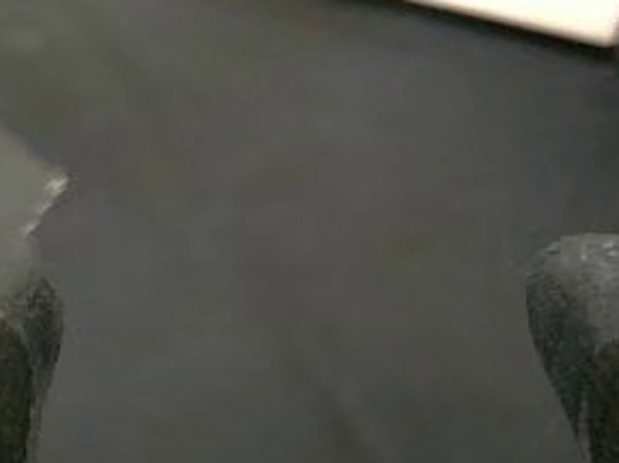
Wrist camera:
If I'm looking through this camera, how far away is the point at 376,433?
0.154m
If I'm looking through this camera, how far away is the point at 26,337?
0.084m
Say which is more distant from the camera: the point at 406,265 or the point at 380,410.
The point at 406,265
Estimate how far from the lens the point at 210,41 is.
0.230m
In this picture, how far from the camera is the point at 9,201?
0.189m
Is the point at 592,347 at less than 0.04m from the camera?
No
Report the point-to-point distance between the point at 9,201 and the point at 592,347.
0.138m
